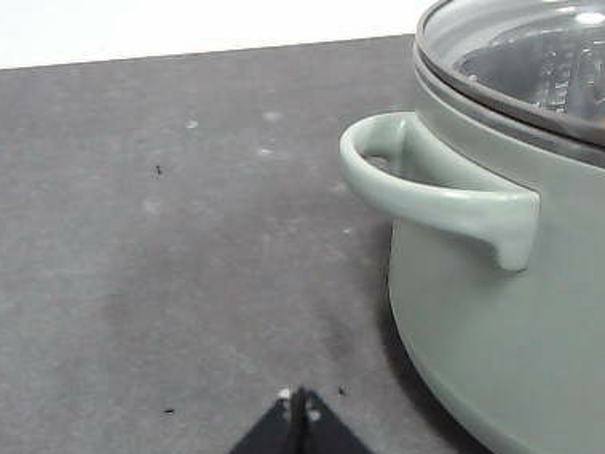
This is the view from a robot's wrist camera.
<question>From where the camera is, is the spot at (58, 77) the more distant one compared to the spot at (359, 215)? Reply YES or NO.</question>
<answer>YES</answer>
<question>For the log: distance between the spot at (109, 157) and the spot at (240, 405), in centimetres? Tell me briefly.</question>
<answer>Roughly 28.7 centimeters in a straight line.</answer>
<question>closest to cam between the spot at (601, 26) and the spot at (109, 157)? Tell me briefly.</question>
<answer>The spot at (601, 26).</answer>
